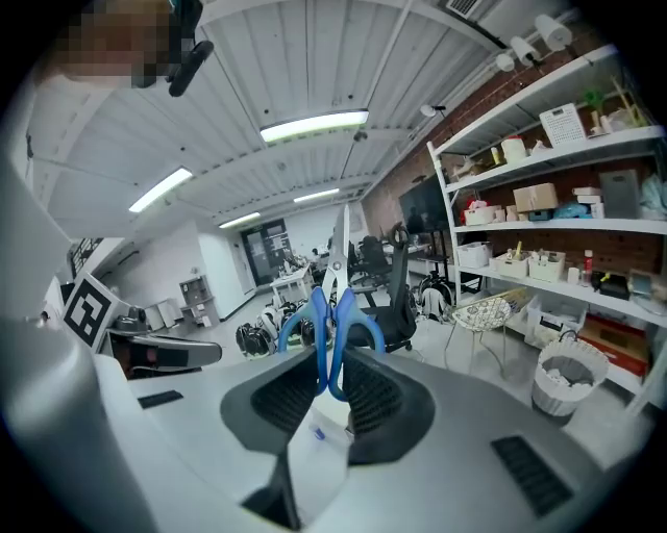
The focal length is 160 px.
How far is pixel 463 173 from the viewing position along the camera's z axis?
106.7 centimetres

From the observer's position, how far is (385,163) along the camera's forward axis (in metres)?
3.318

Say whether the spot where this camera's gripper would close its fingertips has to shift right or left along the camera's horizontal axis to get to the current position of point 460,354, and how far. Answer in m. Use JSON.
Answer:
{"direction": "right", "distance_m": 1.092}

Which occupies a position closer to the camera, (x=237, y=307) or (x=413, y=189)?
(x=413, y=189)

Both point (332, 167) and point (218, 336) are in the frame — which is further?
point (332, 167)

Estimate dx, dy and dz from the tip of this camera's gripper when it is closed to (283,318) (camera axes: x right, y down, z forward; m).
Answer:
(-0.594, 0.565, 1.807)

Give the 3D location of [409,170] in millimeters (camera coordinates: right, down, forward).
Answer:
(1468, -1880, 2505)

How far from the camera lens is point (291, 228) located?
4.740 metres

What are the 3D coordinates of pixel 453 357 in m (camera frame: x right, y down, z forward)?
(1.020, 0.734, 1.012)

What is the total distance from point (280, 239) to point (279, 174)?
2.207 m

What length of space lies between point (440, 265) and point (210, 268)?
185.67 inches

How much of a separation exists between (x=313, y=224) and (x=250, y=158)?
2934 mm

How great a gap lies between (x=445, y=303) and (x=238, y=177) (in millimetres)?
3651

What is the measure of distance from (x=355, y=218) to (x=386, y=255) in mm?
2255

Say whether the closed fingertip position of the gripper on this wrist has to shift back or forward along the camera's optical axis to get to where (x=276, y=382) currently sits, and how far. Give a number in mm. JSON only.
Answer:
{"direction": "back", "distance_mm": 39}

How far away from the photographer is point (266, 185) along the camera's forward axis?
307.0 cm

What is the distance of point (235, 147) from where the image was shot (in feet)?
5.334

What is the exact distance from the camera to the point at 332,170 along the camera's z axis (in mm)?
3233

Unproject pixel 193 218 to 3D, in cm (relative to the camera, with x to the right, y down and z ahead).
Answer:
(-322.5, -120.9, 289.2)

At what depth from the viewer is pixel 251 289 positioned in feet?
16.060

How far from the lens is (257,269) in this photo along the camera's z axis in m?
4.692

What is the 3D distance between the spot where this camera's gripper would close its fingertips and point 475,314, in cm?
125.4

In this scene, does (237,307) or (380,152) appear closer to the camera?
(380,152)

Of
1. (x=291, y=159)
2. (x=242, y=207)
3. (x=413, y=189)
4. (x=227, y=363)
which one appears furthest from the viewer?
(x=242, y=207)

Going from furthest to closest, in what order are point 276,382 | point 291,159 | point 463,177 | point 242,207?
1. point 242,207
2. point 291,159
3. point 463,177
4. point 276,382

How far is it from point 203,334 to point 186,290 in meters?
1.177

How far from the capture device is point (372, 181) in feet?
12.887
